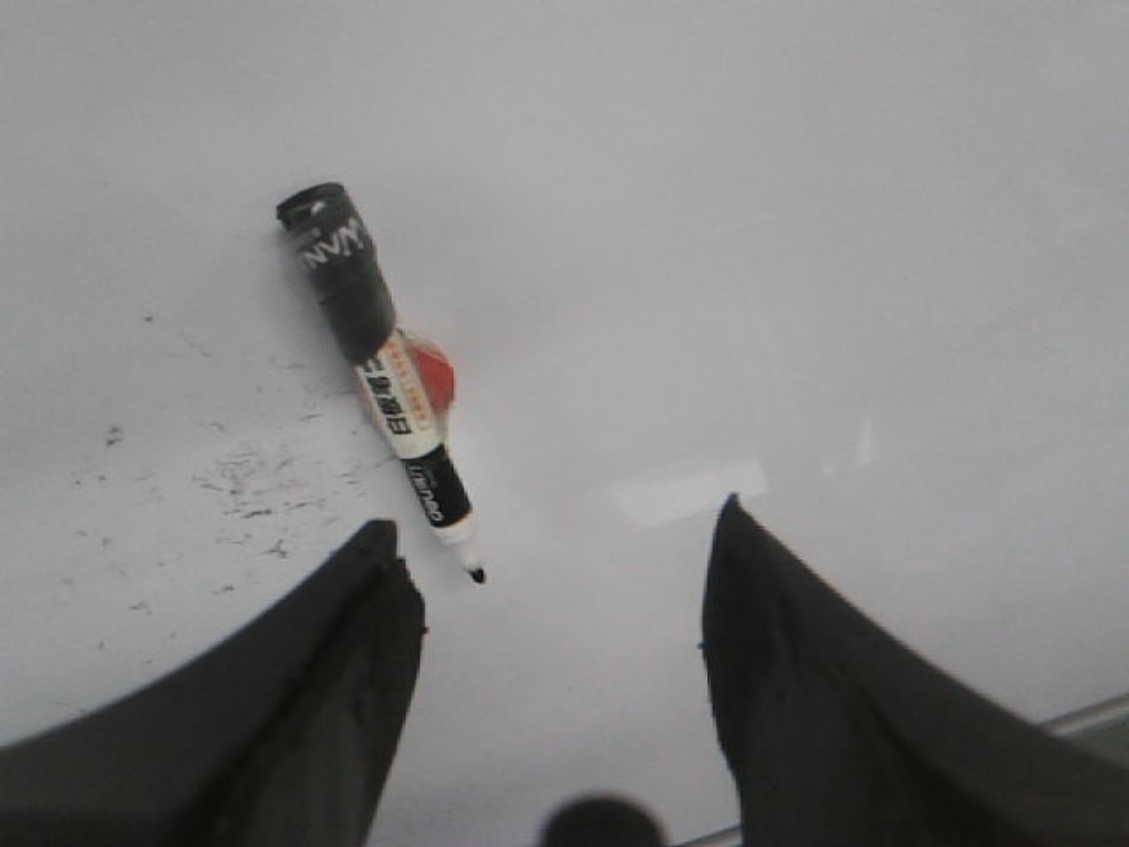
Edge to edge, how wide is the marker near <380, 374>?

Around 1.8 centimetres

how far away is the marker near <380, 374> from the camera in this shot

Around 25.1 centimetres

